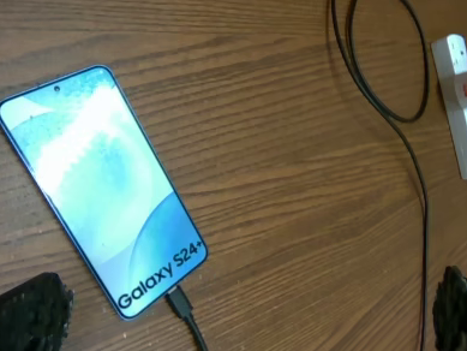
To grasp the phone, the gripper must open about 73 millimetres.
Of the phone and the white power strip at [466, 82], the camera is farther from the white power strip.
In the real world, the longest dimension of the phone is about 157 millimetres.
